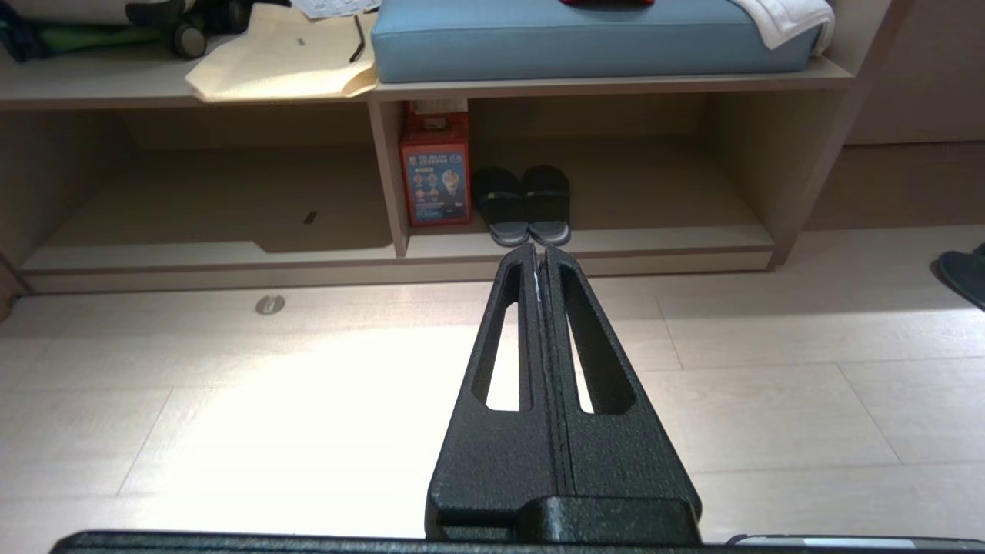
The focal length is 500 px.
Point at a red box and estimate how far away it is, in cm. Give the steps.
Position in the image: (435, 133)
Edge pixels: (433, 115), (437, 224)
Size in pixels = sqrt((437 - 433)^2 + (224 - 115)^2) = 109 px
Physical size ≈ 22.8 cm
Distance = focal length * physical size / size in pixels = 500 * 22.8 / 109 = 104.6 cm
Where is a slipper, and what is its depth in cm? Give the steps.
Position in the image: (497, 189)
Edge pixels: (479, 210), (523, 203)
Size in pixels = sqrt((523 - 479)^2 + (210 - 203)^2) = 45 px
Physical size ≈ 9.9 cm
Distance = focal length * physical size / size in pixels = 500 * 9.9 / 45 = 110.0 cm
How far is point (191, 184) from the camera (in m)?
1.25
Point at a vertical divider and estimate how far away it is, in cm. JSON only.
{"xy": [385, 110], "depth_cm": 86.2}
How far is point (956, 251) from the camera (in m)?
1.14
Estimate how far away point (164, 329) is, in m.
1.00
